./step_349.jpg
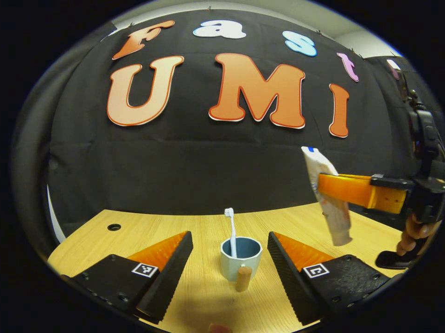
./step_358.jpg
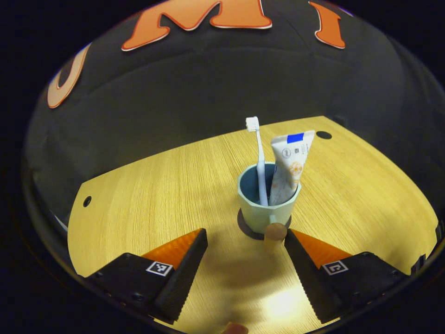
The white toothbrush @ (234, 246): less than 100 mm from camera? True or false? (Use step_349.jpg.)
false
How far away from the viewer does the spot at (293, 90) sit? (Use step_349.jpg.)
approx. 471 mm
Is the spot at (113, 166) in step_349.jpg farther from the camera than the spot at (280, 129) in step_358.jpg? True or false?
true
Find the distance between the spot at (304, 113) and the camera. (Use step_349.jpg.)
approx. 524 mm
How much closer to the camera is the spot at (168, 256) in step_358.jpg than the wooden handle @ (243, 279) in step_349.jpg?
82 mm
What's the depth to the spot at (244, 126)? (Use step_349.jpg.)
approx. 499 mm
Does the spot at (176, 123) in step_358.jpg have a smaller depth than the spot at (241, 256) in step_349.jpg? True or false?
false
